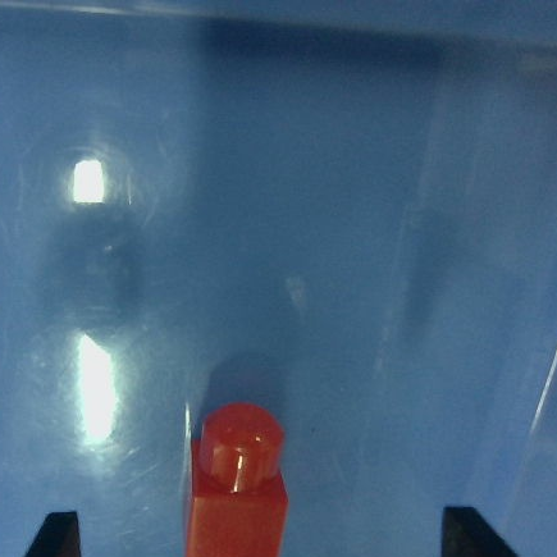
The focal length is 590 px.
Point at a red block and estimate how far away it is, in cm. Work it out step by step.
Location: (237, 517)
Edge pixels: (191, 493), (287, 498)
Size in pixels = √((287 - 191)² + (498 - 493)²) = 96 px
True size ≈ 3.1 cm
Distance = focal length · true size / size in pixels = 590 · 3.1 / 96 = 19.1 cm
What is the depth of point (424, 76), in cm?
17.0
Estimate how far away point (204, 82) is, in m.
0.167
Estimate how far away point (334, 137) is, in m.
0.175
